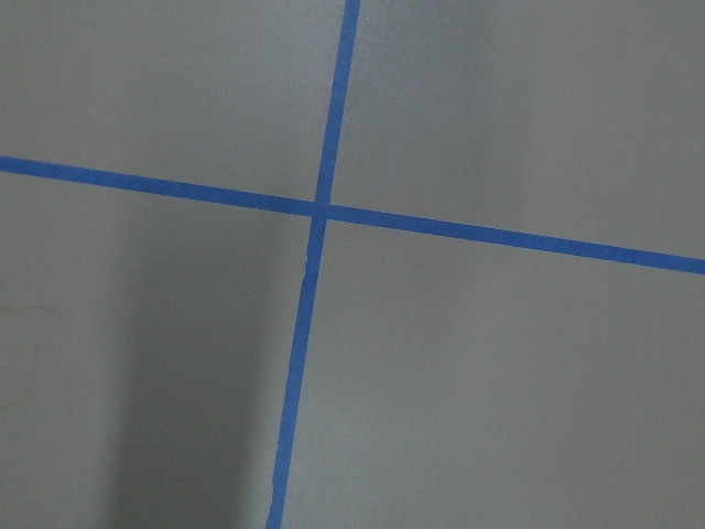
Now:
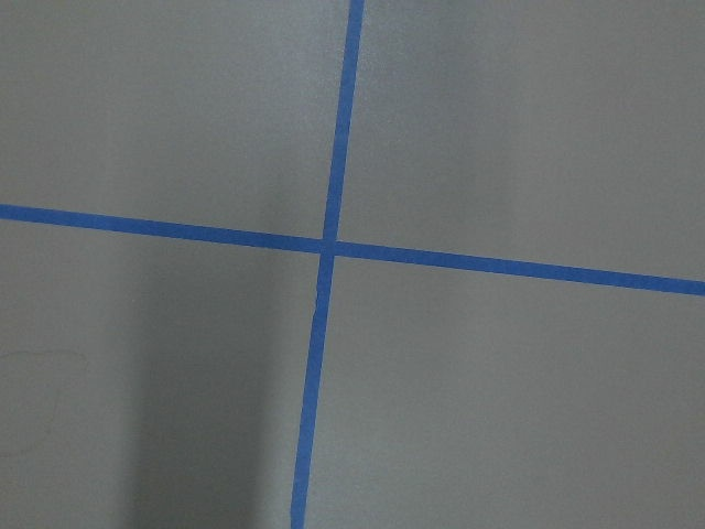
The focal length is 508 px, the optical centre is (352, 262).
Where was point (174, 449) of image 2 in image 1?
[156, 410]
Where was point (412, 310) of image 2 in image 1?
[405, 278]
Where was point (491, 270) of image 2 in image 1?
[489, 240]
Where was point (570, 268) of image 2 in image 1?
[570, 241]
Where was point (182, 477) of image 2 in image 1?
[163, 439]
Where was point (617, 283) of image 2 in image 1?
[619, 259]
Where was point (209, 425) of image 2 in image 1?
[193, 388]
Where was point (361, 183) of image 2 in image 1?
[357, 145]
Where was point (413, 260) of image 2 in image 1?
[408, 227]
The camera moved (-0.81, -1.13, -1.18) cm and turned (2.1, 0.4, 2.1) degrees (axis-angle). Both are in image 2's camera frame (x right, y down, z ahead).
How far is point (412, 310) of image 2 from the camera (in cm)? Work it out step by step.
In image 1: (405, 278)
Lens distortion: small
Without the rotation = (405, 278) rotated by (-2.1, -0.4, -2.1) degrees = (402, 295)
Shift in y = 295 − 310 = -15 px
Pixels from centre = 295 − 262 = 33 px
Depth = (focal length × move down − pixels from centre × move ahead) ÷ shift = (508 × (-1.13) − 33 × (-1.18)) ÷ (-15) = (-574.04 − (-38.94)) ÷ (-15) = -535.1 ÷ (-15) = 35.7 cm
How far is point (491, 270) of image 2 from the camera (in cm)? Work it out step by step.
In image 1: (489, 240)
Lens distortion: small
Without the rotation = (489, 240) rotated by (-2.1, -0.4, -2.1) degrees = (485, 254)
Shift in y = 254 − 270 = -16 px
Pixels from centre = 254 − 262 = -8 px
Depth = (focal length × move down − pixels from centre × move ahead) ÷ shift = (508 × (-1.13) − (-8) × (-1.18)) ÷ (-16) = (-574.04 − 9.44) ÷ (-16) = -583.48 ÷ (-16) = 36.5 cm
